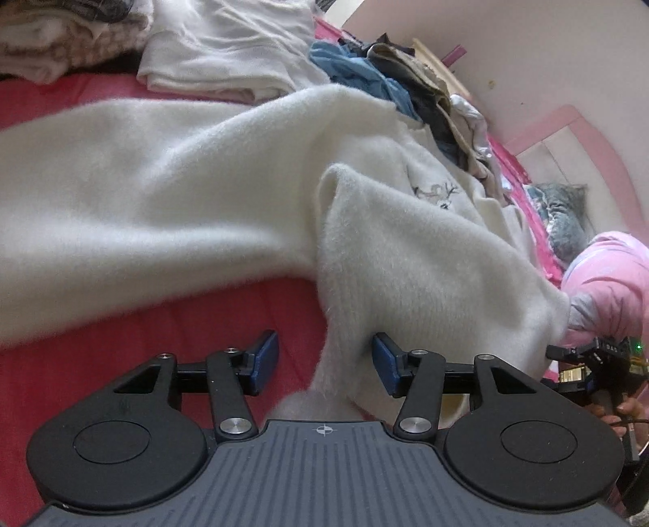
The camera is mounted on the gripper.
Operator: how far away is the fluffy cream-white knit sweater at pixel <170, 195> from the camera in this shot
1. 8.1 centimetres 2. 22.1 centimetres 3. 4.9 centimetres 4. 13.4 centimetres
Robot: 4
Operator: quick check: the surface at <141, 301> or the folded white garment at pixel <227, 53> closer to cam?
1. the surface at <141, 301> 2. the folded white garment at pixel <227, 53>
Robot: 1
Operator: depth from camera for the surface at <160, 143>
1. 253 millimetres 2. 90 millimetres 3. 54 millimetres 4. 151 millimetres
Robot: 4
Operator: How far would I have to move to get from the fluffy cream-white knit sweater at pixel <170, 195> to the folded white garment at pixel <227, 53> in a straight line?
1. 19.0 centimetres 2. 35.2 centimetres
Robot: 1
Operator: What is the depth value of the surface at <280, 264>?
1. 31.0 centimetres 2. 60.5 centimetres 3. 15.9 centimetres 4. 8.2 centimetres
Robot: 3
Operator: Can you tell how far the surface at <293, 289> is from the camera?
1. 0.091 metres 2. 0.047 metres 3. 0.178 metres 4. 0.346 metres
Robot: 3
